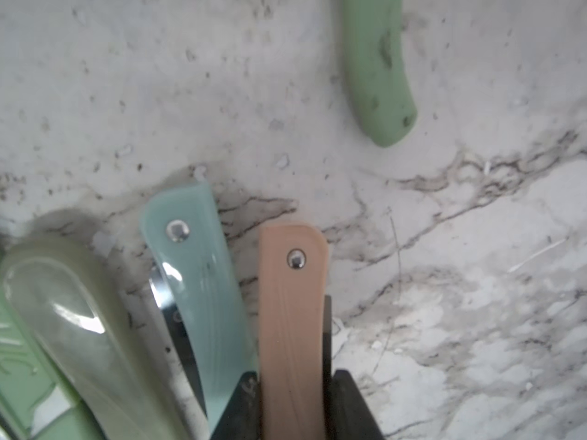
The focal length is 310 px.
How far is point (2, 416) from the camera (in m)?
0.095
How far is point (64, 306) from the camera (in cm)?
8.5
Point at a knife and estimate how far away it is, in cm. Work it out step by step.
Position in the image: (182, 231)
Opposite edges: (165, 318), (241, 296)
Span in the image = sqrt((241 - 165)**2 + (318 - 296)**2) = 79 px
Actual span ~ 2.5 cm
Depth = focal length * actual span / span in the image = 310 * 2.5 / 79 = 9.8 cm
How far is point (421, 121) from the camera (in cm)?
11.0
